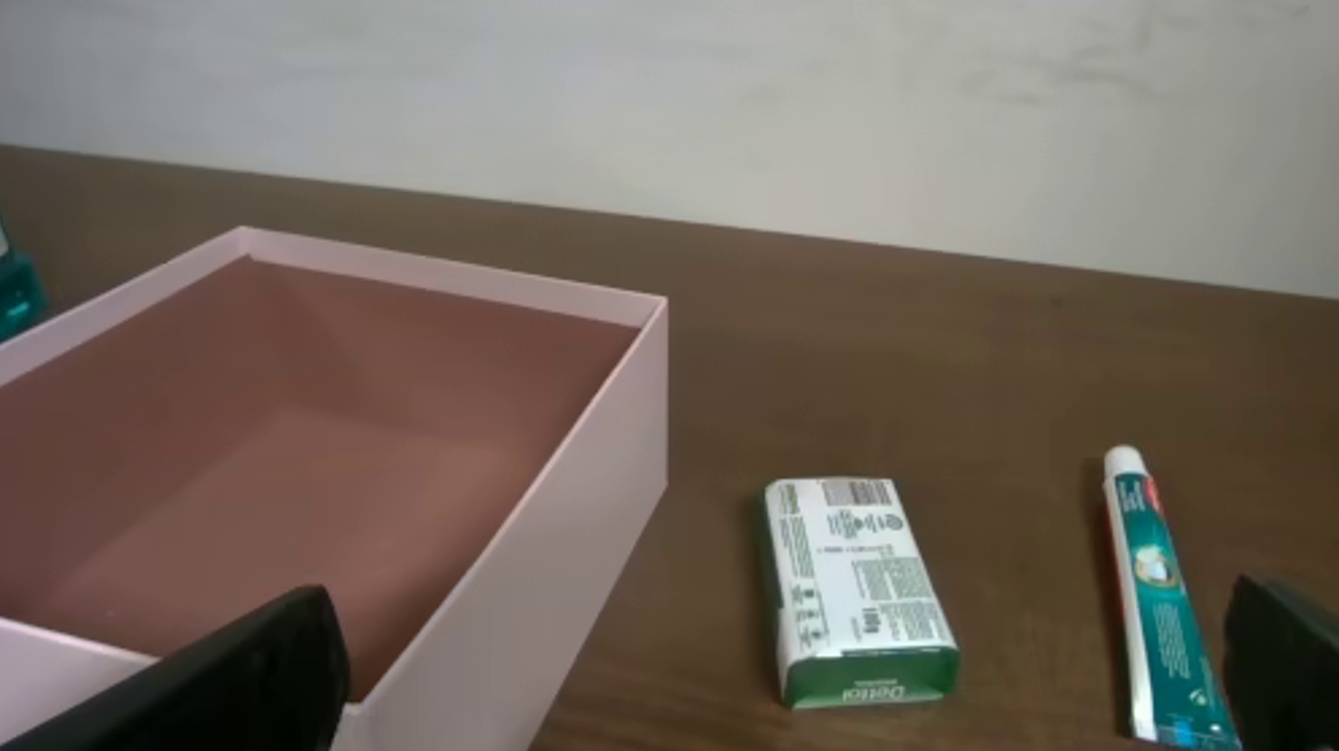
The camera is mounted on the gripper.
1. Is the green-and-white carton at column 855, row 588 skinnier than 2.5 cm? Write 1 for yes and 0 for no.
0
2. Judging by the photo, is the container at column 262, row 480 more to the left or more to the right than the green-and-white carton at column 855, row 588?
left
